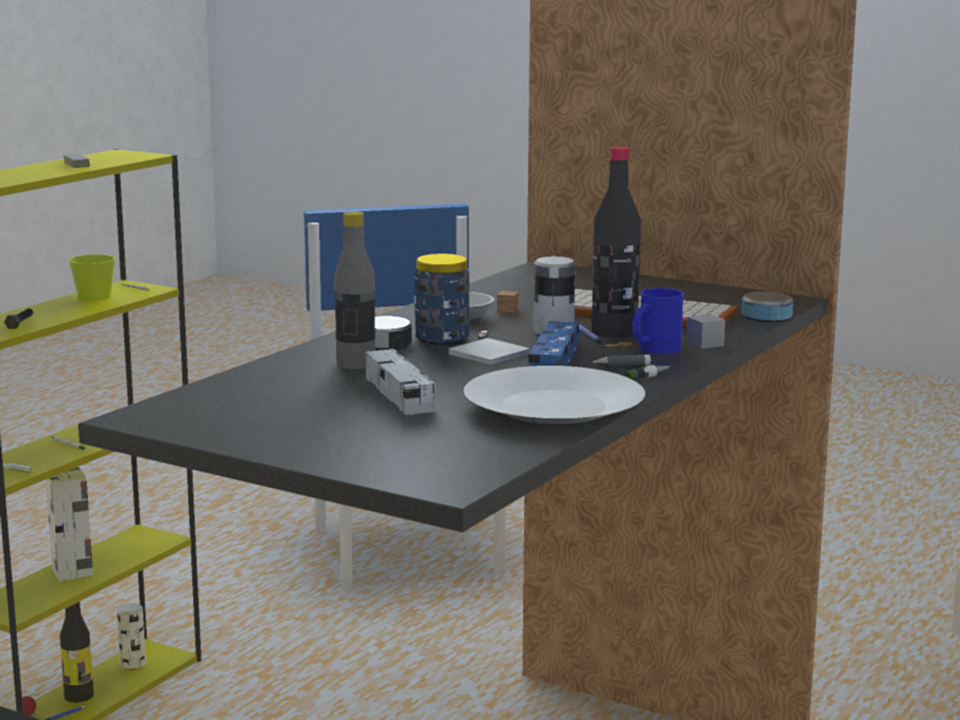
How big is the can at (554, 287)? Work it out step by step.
Physical size ≈ 10.1 cm
Endpoints: (554, 320), (555, 257)
Size in pixels = √((555 - 554)² + (320 - 257)²) = 63 px
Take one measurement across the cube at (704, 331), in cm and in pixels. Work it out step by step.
Physical size ≈ 5.8 cm
Endpoints: (687, 331), (724, 331)
Size in pixels = 724 - 687 = 37 px
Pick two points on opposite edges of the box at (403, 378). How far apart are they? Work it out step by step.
Physical size ≈ 5.6 cm
Endpoints: (387, 396), (414, 367)
Size in pixels = √((414 - 387)² + (396 - 367)²) = 40 px
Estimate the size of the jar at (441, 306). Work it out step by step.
Physical size ≈ 14.2 cm
Endpoints: (441, 254), (441, 344)
Size in pixels = 344 - 254 = 90 px
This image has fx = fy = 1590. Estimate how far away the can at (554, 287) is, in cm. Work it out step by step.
Distance from the camera = focal length · physical size / size in pixels = 1590 · 10.1 / 63 = 254.9 cm
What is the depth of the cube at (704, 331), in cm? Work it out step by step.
Distance from the camera = focal length · physical size / size in pixels = 1590 · 5.8 / 37 = 249.2 cm
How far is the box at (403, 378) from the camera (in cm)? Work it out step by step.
Distance from the camera = focal length · physical size / size in pixels = 1590 · 5.6 / 40 = 222.6 cm
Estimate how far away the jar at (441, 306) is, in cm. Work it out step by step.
Distance from the camera = focal length · physical size / size in pixels = 1590 · 14.2 / 90 = 250.9 cm
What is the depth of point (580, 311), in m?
2.70
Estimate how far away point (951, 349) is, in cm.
555.7
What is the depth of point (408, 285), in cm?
406.0
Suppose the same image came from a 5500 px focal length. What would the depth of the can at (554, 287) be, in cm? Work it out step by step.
Distance from the camera = focal length · physical size / size in pixels = 5500 · 10.1 / 63 = 881.7 cm
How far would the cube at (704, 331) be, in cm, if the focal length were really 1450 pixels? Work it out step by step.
Distance from the camera = focal length · physical size / size in pixels = 1450 · 5.8 / 37 = 227.3 cm
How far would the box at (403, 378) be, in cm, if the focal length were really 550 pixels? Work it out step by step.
Distance from the camera = focal length · physical size / size in pixels = 550 · 5.6 / 40 = 77.0 cm
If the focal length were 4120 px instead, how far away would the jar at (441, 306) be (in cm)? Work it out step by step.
Distance from the camera = focal length · physical size / size in pixels = 4120 · 14.2 / 90 = 650.0 cm
